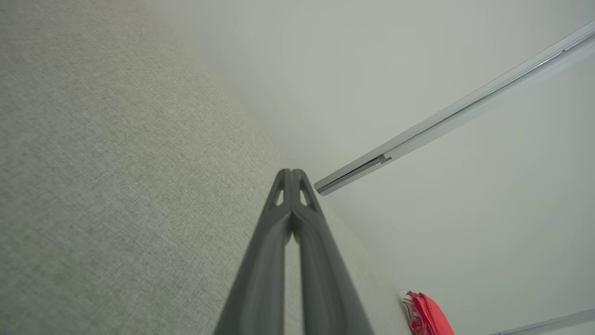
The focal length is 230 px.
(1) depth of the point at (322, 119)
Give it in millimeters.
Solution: Its depth is about 709 mm.
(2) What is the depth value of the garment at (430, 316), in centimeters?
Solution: Maybe 48.0 cm.
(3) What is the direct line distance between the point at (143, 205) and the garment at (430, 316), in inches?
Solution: ~23.3 in
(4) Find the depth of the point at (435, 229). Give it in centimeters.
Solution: 81.9 cm, roughly.
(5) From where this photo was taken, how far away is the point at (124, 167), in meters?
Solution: Roughly 0.179 m from the viewpoint.
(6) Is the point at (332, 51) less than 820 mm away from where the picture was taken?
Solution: yes
